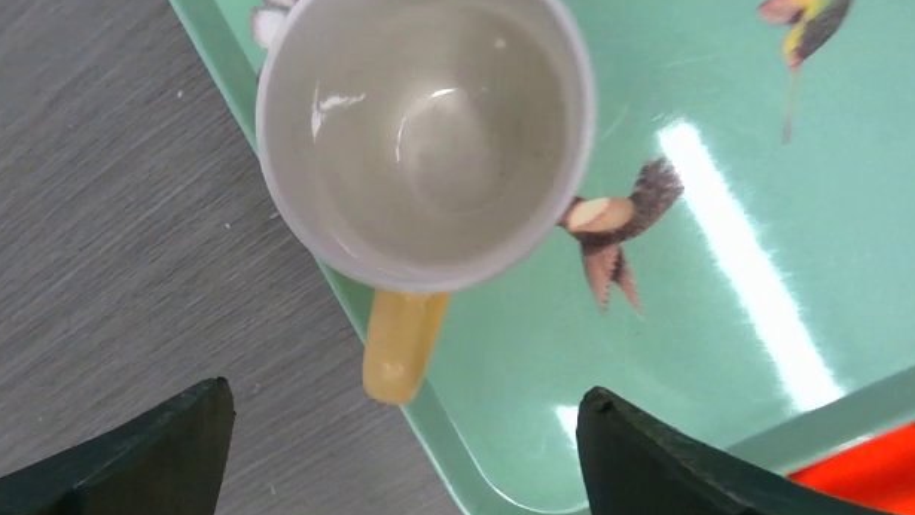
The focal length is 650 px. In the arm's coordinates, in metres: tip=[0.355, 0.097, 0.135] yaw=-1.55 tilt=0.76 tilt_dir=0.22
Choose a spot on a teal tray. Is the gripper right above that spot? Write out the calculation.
Teal tray: pixel (743, 331)
Where the gripper would land: (424, 374)
Gap right in the image ≈ 0.108 m
Gap up in the image ≈ 0.003 m
Image right, in the arm's axes = (cos(yaw), sin(yaw)) = (cos(-1.55), sin(-1.55)) = (0.021, -1.000)
Image up, in the arm's axes = (-sin(yaw), cos(yaw)) = (1.000, 0.021)
Move = gap right × image right + gap up × image up = 0.108 × (0.021, -1.000) + 0.003 × (1.000, 0.021) = (0.005, -0.108) m
Goal = tip + move = (0.355, 0.097) + (0.005, -0.108) = (0.360, -0.011) m
Distance to move = √(0.005² + (-0.108)²) = 0.108 m
Lined up (within 0.02 m)? 0.108 ≥ 0.02, so no
